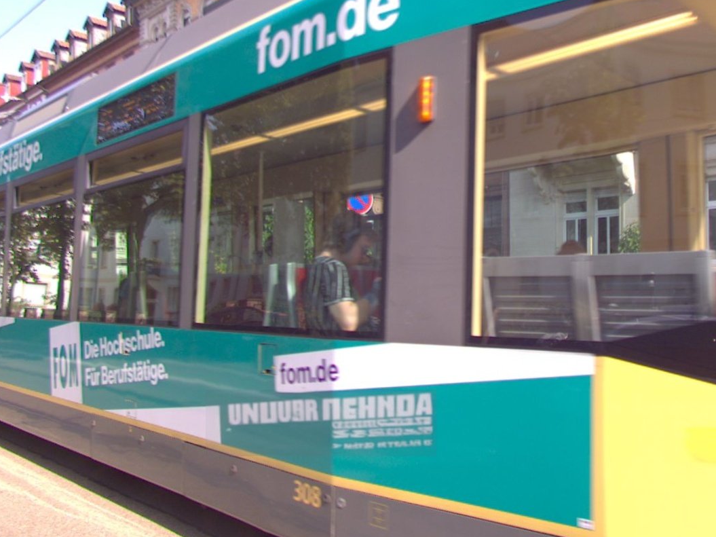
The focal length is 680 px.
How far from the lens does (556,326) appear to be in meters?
2.32

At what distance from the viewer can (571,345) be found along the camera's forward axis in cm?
227

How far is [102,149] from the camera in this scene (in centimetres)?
519

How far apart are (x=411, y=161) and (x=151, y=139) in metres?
2.22

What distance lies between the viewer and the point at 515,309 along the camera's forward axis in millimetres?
2349

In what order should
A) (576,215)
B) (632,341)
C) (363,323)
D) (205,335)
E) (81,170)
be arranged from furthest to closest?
(81,170), (205,335), (363,323), (576,215), (632,341)

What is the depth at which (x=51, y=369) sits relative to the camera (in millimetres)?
5825

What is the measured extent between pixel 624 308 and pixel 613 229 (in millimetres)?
261

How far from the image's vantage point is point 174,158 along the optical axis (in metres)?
4.84

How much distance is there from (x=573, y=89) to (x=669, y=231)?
587mm

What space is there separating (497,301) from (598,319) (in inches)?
17.1

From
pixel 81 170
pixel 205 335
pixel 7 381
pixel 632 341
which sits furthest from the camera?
pixel 7 381

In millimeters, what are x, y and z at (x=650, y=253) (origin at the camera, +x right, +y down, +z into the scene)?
(968, -50, 2143)

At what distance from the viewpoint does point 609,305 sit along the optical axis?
7.17 feet

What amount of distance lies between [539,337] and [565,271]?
0.92 feet

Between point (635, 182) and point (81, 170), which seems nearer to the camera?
point (635, 182)

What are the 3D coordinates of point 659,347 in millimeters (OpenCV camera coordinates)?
(1008, 258, 2160)

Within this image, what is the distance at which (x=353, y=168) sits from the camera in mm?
6419

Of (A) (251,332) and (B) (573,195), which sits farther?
(A) (251,332)

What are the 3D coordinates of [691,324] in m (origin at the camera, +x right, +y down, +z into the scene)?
(1.11, 0.18, 2.15)

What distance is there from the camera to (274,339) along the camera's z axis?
3510 millimetres

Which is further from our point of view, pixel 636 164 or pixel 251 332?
pixel 251 332

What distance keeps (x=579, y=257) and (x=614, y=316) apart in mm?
235
